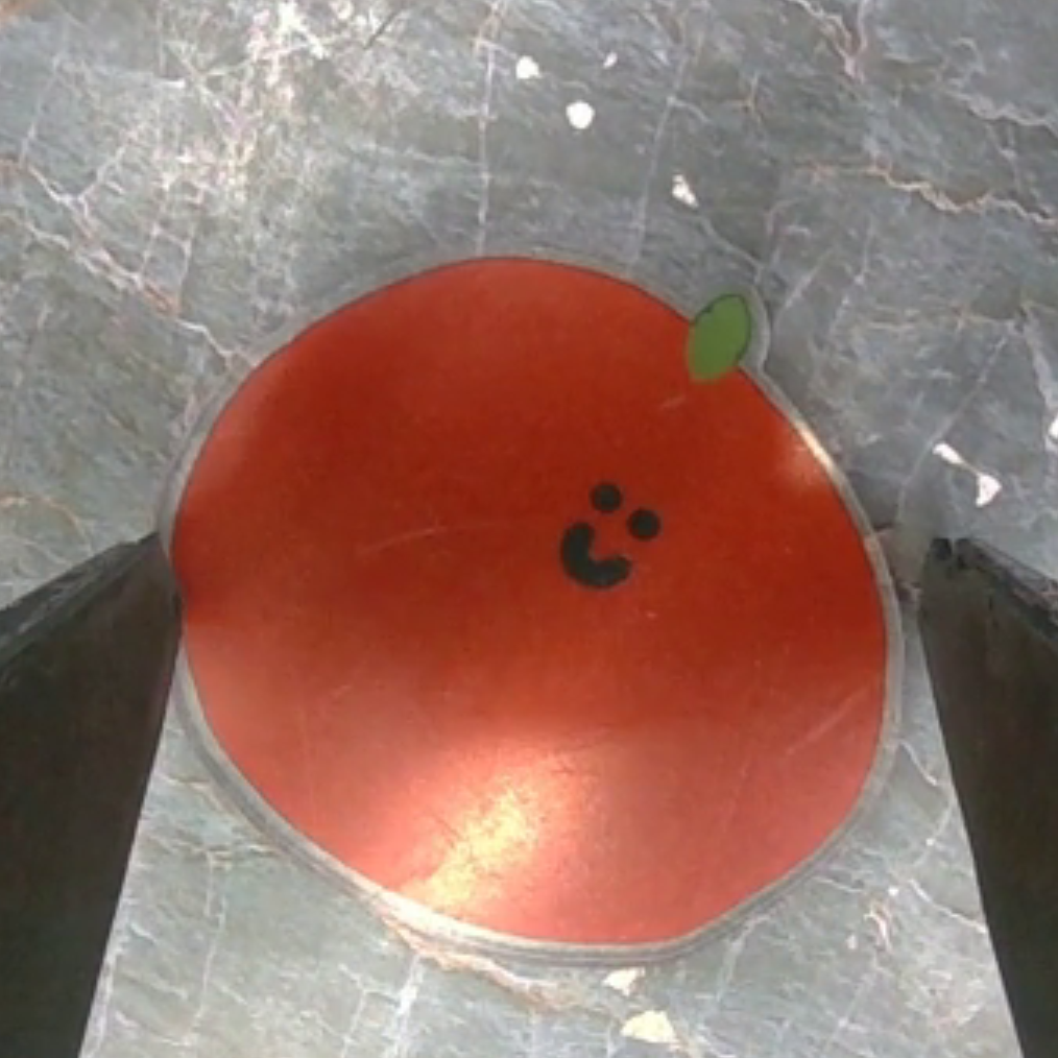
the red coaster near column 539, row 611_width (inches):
3.0
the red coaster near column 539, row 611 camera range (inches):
5.9
